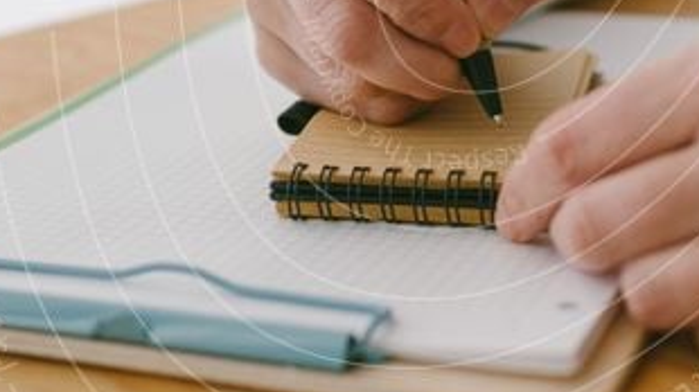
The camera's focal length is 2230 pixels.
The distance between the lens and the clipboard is 53cm.
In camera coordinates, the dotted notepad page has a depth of 57cm.
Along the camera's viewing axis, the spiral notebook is 60cm out.
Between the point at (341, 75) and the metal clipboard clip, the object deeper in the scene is the point at (341, 75).
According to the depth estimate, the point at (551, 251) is 55cm from the camera.
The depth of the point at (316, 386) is 51cm.
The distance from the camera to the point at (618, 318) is 53cm.
